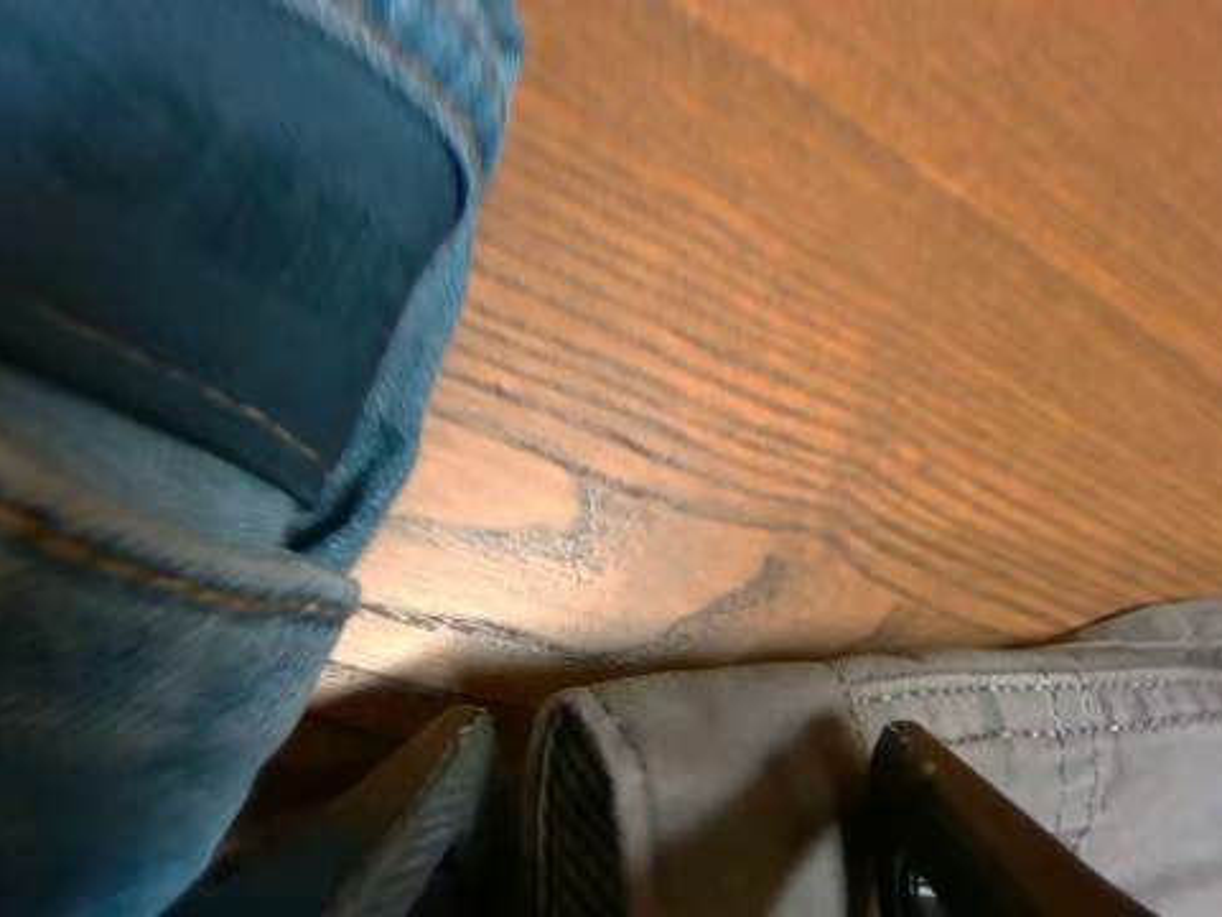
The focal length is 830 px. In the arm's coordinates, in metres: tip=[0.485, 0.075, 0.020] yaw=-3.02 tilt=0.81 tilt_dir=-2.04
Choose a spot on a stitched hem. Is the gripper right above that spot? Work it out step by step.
Stitched hem: pixel (11, 518)
Going straight down, the gripper lands at: (576, 723)
Error right in the picture ≈ -0.066 m
Error up in the picture ≈ 0.023 m
Picture right, in the arm's axes = (cos(yaw), sin(yaw)) = (cos(-3.02), sin(-3.02)) = (-0.993, -0.121)
Picture up, in the arm's axes = (-sin(yaw), cos(yaw)) = (0.121, -0.993)
Move = error right × picture right + error up × picture up = -0.066 × (-0.993, -0.121) + 0.023 × (0.121, -0.993) = (0.068, -0.015) m
Target = tip + move = (0.485, 0.075) + (0.068, -0.015) = (0.553, 0.060) m
Distance to move = √(0.068² + (-0.015)²) = 0.070 m
Lined up (within 0.02 m)? 0.070 ≥ 0.02, so no
